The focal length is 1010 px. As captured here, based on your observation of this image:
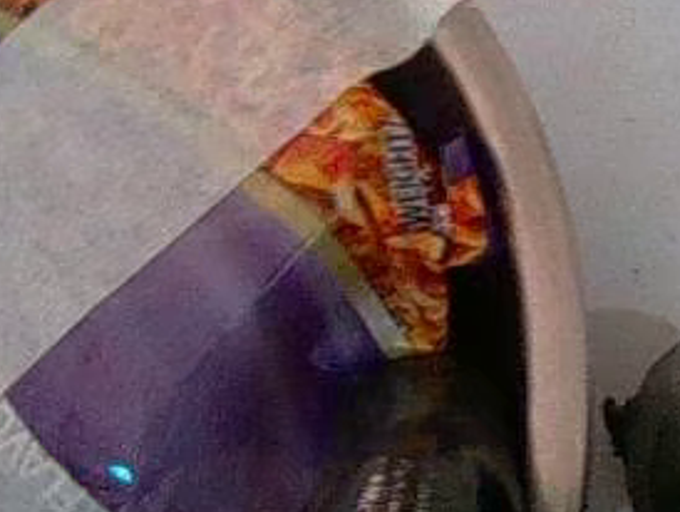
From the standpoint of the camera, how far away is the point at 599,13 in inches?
5.04

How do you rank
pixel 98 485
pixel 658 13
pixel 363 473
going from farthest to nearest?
pixel 658 13 > pixel 98 485 > pixel 363 473

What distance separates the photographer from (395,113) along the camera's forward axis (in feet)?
0.350

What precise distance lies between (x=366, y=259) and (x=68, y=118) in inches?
1.41

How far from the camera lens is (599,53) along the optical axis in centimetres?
12.4

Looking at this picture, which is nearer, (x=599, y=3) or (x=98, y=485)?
(x=98, y=485)

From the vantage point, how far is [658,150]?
0.114 m

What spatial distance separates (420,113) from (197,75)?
0.024 m

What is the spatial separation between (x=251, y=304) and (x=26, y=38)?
40 mm

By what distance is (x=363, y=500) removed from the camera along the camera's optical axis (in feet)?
0.233

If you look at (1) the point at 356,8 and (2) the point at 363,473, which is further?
(1) the point at 356,8

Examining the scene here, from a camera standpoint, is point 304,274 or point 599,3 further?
point 599,3

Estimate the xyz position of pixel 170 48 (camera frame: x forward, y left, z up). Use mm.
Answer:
(114, 18, 22)

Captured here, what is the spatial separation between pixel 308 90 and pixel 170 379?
33 mm

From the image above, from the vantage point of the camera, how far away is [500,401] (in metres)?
0.095

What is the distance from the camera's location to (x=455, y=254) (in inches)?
4.07

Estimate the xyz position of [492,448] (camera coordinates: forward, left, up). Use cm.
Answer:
(8.3, -1.3, -1.6)

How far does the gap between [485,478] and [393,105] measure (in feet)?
0.156

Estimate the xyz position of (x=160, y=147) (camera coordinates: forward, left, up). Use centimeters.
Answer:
(10.9, 1.8, 1.1)

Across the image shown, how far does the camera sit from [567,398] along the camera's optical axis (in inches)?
3.67

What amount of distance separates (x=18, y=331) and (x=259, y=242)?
0.025 metres

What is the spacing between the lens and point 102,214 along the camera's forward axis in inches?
4.24

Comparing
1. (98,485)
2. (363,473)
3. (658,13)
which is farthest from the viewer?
(658,13)
